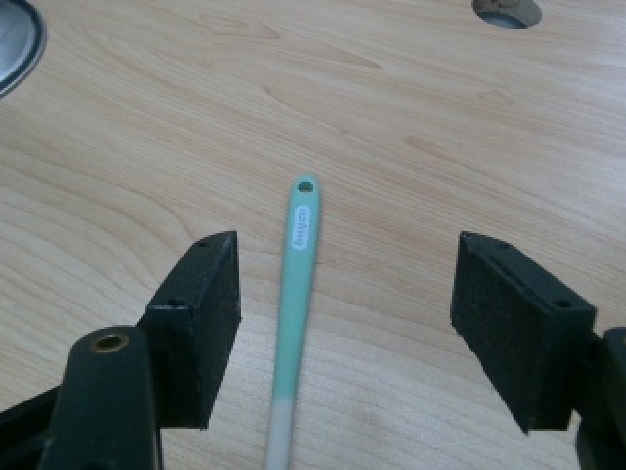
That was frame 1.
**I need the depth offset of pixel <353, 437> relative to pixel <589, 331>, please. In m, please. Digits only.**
0.090

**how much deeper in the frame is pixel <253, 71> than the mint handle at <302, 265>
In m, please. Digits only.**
0.075

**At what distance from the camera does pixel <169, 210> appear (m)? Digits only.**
0.210

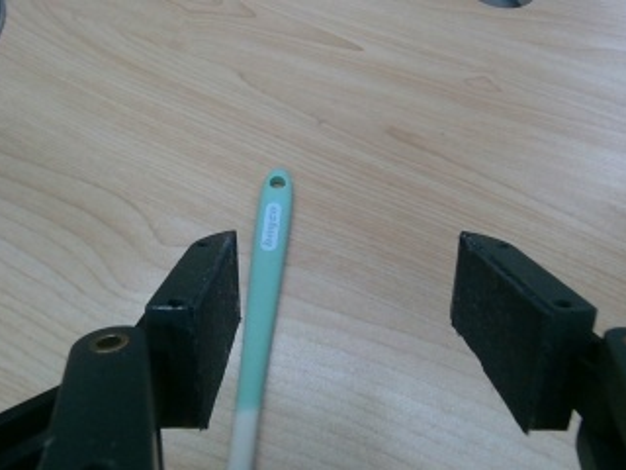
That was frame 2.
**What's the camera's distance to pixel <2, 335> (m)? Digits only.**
0.170

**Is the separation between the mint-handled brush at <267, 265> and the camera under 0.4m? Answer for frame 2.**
Yep

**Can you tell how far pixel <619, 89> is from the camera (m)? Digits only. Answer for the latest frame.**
0.247

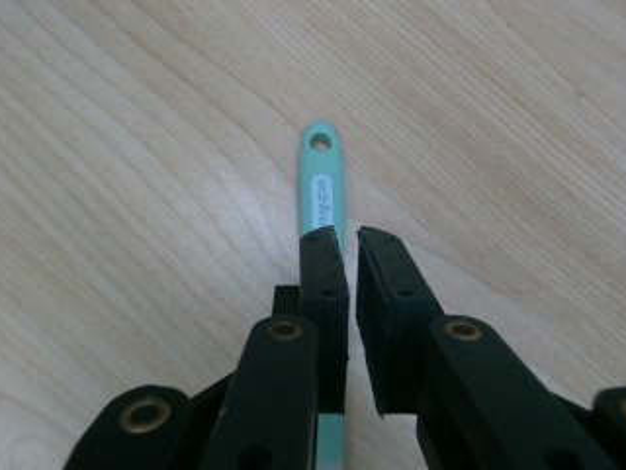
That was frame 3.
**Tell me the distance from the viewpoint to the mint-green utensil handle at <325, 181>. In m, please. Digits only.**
0.141

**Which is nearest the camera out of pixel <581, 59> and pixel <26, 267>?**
pixel <26, 267>

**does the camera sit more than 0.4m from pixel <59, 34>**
Nope

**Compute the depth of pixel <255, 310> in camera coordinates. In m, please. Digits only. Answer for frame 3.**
0.136

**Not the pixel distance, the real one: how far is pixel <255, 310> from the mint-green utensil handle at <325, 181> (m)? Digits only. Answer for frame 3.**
0.048

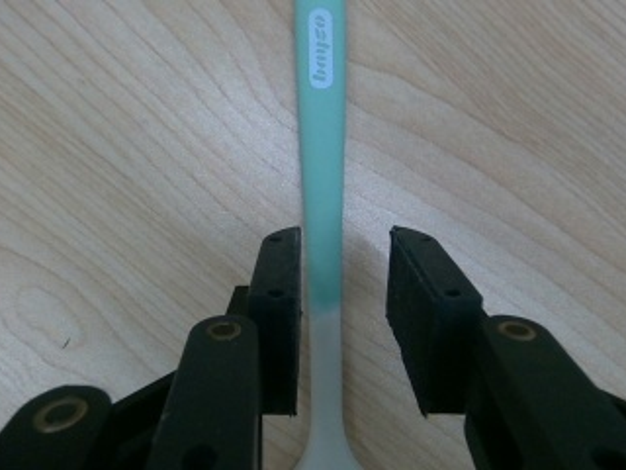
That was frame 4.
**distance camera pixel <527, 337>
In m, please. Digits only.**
0.068

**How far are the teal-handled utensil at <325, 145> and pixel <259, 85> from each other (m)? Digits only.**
0.029

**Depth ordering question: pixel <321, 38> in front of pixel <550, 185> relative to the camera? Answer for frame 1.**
Nope

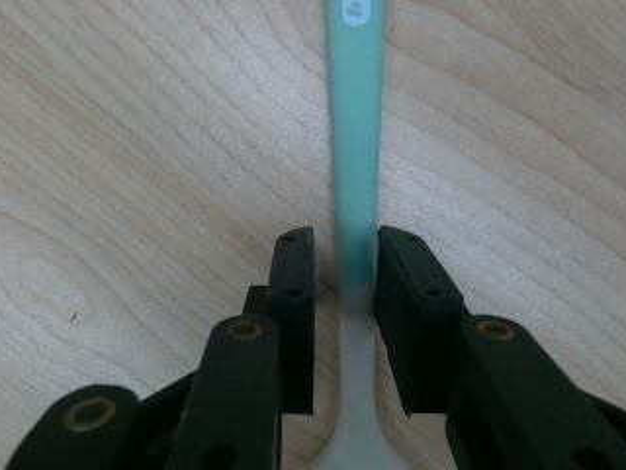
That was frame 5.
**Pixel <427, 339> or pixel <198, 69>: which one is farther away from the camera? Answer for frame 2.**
pixel <198, 69>

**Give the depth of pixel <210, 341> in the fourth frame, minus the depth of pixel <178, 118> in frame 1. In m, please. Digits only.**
-0.176

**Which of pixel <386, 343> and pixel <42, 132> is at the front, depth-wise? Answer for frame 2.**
pixel <386, 343>

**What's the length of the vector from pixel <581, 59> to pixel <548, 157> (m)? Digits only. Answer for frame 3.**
0.045

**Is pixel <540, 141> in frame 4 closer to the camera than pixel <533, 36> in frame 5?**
Nope

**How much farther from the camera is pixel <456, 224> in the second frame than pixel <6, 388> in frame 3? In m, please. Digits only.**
0.074

